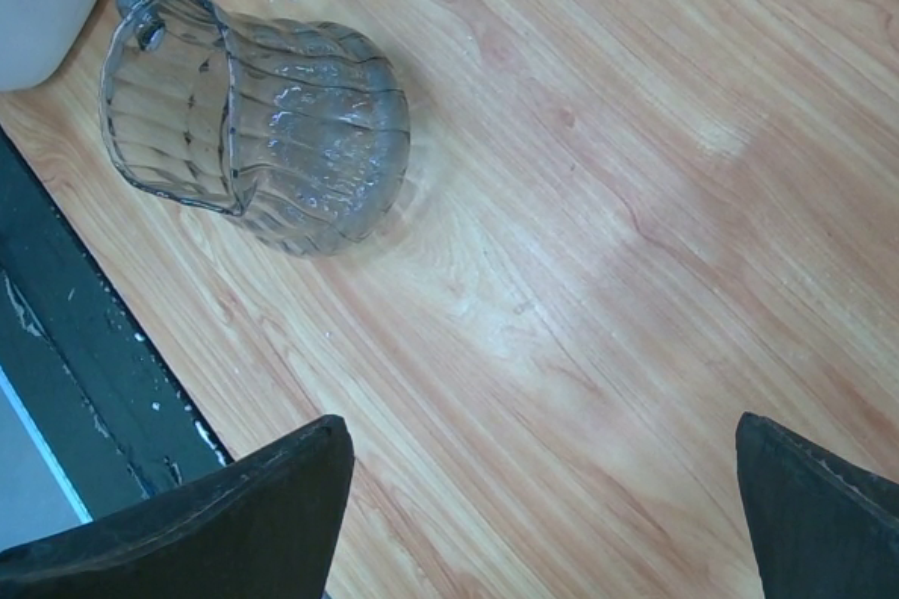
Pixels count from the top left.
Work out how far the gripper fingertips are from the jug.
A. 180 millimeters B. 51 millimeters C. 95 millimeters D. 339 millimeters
A
